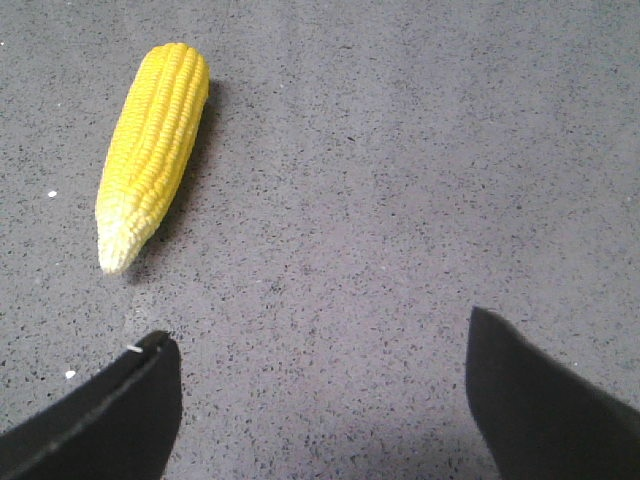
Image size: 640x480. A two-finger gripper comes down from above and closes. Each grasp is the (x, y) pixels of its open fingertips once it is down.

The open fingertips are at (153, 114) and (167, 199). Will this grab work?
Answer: No

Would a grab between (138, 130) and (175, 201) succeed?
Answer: No

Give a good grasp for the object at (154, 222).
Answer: [[102, 148], [218, 160]]

